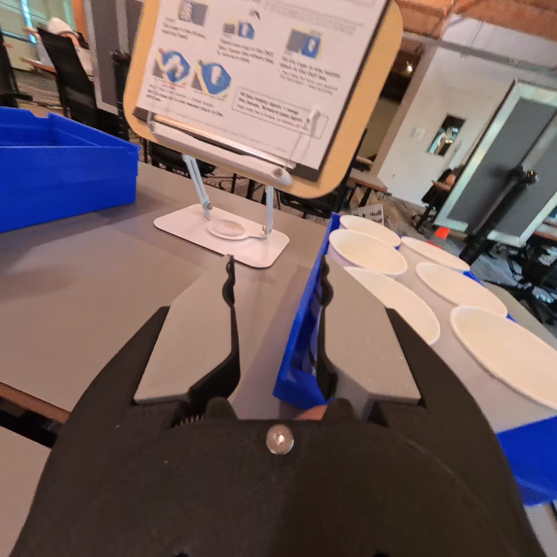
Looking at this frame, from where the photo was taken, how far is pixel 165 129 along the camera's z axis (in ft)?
1.030

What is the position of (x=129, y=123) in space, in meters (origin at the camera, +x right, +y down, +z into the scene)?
(-0.220, -0.230, 0.346)

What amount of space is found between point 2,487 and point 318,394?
0.635ft

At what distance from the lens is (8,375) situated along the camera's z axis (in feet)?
0.578

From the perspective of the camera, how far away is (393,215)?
14.763 ft

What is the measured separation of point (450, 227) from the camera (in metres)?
0.625

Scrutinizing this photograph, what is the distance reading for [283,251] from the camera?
0.453m

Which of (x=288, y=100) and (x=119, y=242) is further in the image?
(x=119, y=242)

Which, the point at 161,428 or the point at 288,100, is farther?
the point at 288,100

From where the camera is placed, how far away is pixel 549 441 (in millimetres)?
174

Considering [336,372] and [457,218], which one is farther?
[457,218]

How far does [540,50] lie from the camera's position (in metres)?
4.352

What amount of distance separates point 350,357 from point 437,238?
70.53 inches

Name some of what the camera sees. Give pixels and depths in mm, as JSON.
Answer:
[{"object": "instruction sheet", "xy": [241, 90], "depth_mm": 306}]

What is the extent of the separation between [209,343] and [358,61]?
36.3 cm

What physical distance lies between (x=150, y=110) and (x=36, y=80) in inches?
308.87

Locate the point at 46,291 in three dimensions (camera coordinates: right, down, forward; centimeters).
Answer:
(-24.2, 1.4, 24.4)

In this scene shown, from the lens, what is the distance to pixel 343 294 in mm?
99
